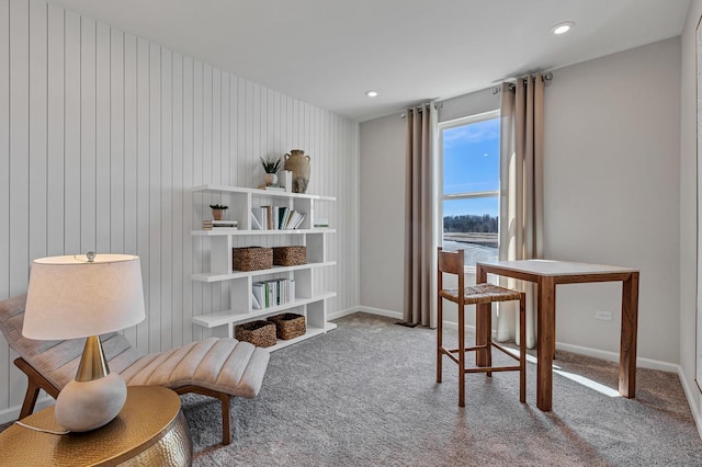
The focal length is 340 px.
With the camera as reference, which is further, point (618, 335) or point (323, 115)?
point (323, 115)

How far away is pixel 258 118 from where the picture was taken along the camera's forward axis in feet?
11.0

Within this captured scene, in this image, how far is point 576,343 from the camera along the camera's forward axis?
2.96 m

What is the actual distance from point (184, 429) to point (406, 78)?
124 inches

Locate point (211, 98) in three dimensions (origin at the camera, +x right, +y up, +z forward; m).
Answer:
(-1.22, 1.18, 2.97)

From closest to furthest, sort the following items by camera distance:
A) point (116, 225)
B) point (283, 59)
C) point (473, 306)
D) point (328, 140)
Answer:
point (116, 225) < point (283, 59) < point (473, 306) < point (328, 140)

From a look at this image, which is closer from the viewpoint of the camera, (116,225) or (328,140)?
(116,225)

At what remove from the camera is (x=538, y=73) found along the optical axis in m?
3.05

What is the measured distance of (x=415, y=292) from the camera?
153 inches

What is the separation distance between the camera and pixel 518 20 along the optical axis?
231 centimetres

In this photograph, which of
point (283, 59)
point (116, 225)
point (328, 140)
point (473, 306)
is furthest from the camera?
point (328, 140)

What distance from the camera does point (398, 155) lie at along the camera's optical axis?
415 cm

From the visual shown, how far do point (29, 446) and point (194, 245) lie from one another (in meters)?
1.87

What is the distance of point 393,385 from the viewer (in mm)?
2387

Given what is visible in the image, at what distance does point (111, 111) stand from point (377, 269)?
123 inches

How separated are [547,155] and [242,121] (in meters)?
2.82

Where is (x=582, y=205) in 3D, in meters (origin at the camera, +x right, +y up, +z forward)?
(1.97, 0.24, 2.90)

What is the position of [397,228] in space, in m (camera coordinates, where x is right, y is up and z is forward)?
(0.57, 0.06, 4.18)

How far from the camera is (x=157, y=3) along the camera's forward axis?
213 cm

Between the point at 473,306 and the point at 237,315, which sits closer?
the point at 237,315

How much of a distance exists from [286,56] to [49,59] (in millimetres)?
1558

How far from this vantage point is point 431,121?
3781mm

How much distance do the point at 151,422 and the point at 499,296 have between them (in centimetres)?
198
